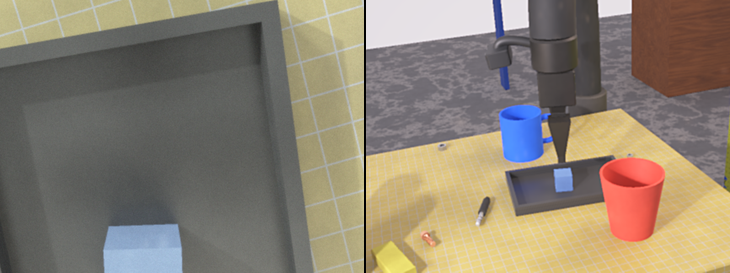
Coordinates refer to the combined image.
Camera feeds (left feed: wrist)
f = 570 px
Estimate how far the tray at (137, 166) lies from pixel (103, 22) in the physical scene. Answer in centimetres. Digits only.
5.4
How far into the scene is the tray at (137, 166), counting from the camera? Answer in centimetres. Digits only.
21.3
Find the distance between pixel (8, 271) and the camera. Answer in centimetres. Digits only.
21.3
